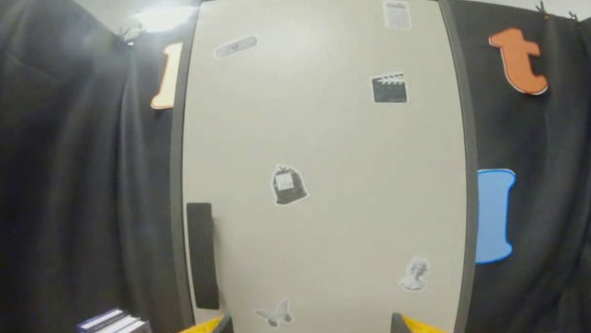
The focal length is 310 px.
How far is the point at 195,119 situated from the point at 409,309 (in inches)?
14.72

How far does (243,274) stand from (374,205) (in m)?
0.179

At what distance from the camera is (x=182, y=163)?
0.375 metres

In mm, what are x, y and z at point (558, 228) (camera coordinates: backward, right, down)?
(-629, 724, 177)

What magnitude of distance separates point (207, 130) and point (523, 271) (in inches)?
34.96

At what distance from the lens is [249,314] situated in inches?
13.51

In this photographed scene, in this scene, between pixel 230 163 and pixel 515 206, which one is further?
pixel 515 206

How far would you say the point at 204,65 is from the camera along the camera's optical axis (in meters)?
0.379

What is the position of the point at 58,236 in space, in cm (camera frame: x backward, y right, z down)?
(-71.7, -71.2, 21.0)

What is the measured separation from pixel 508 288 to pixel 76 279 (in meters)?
1.305

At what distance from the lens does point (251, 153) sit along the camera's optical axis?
35.9cm

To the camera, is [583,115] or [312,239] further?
[583,115]

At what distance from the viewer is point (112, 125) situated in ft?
3.231

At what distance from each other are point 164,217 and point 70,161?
377 mm

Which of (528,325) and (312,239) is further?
(528,325)

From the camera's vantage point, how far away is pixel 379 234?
337 millimetres

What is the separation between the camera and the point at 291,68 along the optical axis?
36.3 centimetres

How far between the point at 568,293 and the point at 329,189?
3.084 ft

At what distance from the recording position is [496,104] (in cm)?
71.4

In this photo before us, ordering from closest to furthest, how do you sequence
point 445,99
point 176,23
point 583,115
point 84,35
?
point 445,99, point 583,115, point 84,35, point 176,23

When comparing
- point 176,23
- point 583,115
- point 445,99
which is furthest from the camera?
point 176,23

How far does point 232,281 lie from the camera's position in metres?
0.349

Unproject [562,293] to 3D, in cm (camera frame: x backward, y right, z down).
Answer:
(-63.1, 82.2, 42.7)
